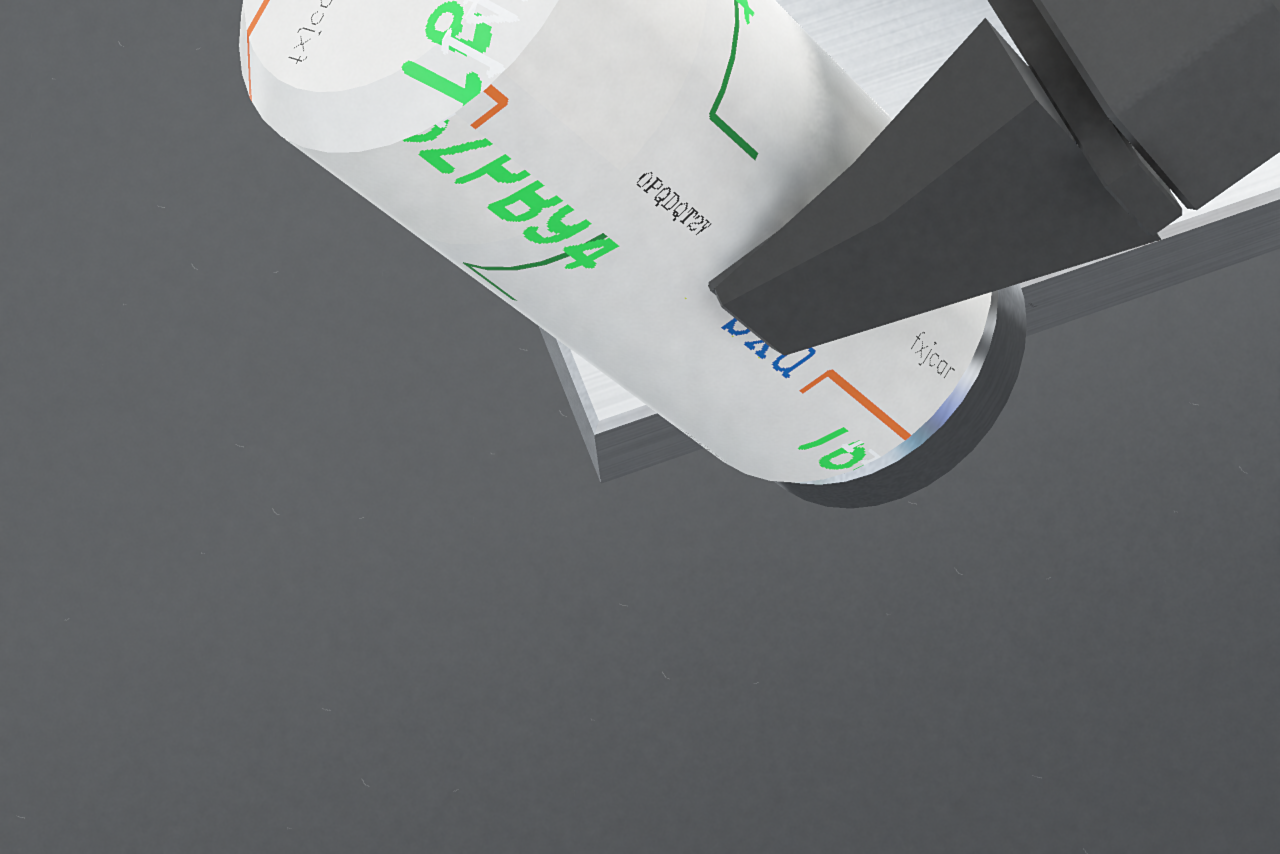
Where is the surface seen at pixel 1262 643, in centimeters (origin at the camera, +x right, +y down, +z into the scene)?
(30.7, 10.7, 131.1)

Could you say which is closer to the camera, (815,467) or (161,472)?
(815,467)

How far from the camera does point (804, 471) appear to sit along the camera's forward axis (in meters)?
0.440

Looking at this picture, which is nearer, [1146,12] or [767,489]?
[1146,12]

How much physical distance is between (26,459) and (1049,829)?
21.97 inches

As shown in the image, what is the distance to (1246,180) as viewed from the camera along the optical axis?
630mm

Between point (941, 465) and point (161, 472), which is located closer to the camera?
point (941, 465)

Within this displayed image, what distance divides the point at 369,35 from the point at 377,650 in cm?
99.3

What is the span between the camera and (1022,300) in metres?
0.455

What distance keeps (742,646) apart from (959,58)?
0.968 meters

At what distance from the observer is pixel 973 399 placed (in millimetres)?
443

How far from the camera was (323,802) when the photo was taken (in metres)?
1.296

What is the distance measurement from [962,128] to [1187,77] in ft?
0.102

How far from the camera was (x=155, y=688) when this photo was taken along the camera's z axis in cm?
132.7

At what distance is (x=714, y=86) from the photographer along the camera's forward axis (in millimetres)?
374

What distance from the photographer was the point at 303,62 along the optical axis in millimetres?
362

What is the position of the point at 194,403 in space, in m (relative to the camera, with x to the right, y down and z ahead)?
(-0.235, -0.012, 1.399)
